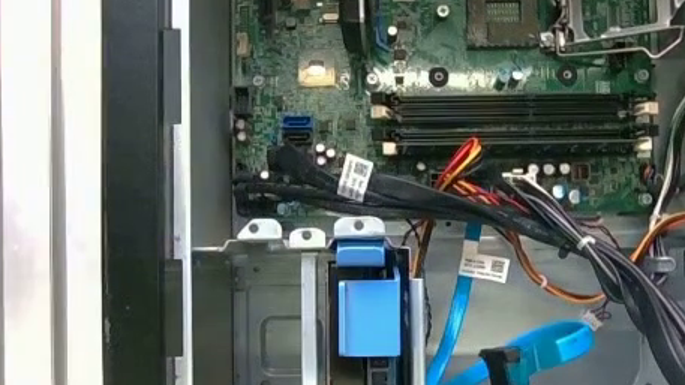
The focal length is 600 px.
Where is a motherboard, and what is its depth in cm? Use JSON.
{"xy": [411, 11], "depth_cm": 35.0}
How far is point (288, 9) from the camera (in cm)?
35.0
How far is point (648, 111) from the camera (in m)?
0.33
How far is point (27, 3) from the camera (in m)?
0.37
